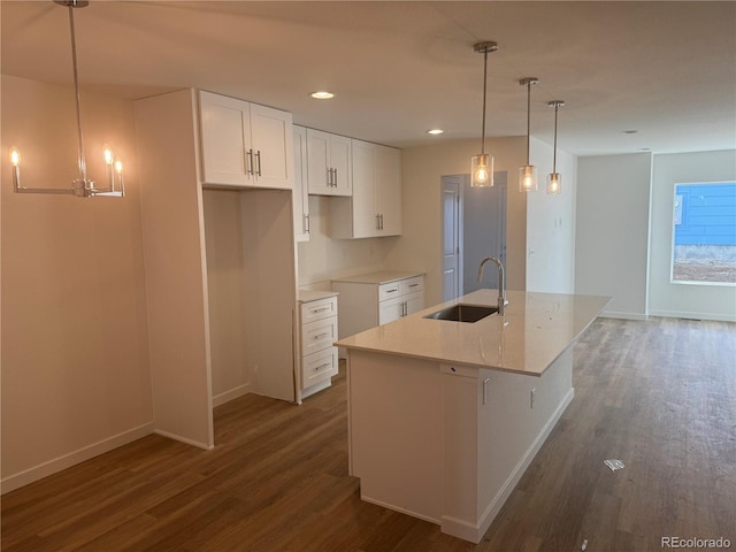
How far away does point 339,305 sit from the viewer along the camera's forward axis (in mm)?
5469

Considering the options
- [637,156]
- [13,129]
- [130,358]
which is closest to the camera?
[13,129]

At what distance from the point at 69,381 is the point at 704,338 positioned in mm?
6825

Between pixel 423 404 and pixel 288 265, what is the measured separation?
1.99 metres

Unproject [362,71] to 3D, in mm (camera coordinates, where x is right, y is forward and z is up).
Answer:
(-30, 2967, 1196)

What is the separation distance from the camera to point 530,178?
136 inches

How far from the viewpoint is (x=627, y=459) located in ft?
10.8

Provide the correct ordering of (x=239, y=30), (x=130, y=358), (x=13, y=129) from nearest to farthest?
(x=239, y=30) → (x=13, y=129) → (x=130, y=358)

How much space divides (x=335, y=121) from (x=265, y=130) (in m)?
0.82

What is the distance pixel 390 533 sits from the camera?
254 cm

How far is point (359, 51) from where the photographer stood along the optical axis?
2604 millimetres

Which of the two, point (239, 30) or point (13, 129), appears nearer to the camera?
point (239, 30)

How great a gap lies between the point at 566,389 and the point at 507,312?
1145 millimetres

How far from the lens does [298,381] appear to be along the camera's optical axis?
4312 mm

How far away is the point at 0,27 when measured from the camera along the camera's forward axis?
7.32 feet

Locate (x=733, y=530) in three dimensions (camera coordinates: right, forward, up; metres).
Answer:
(1.81, 2.50, -1.26)

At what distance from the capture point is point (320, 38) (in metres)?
2.42

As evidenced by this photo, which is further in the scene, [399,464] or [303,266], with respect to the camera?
[303,266]

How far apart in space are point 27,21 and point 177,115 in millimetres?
1191

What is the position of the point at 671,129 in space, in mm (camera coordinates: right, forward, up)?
(3083, 5152, 1492)

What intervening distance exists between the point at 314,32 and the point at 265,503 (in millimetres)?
2480

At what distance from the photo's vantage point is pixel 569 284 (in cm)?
774

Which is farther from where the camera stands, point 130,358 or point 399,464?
point 130,358
